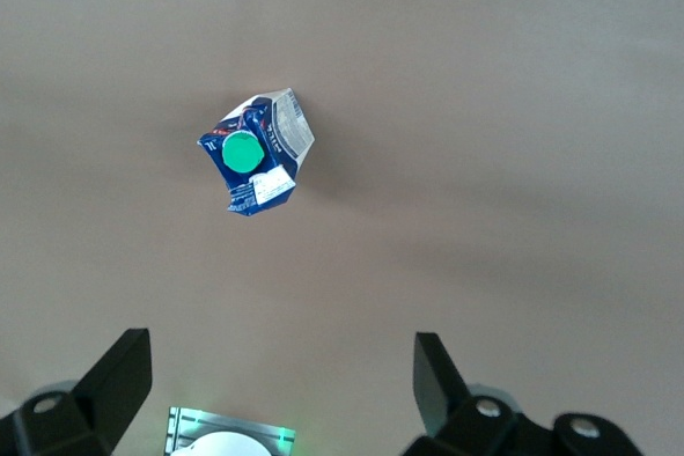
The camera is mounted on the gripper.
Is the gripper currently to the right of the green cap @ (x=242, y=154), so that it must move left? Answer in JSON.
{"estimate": true}

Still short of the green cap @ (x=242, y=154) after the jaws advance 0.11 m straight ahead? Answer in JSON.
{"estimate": true}

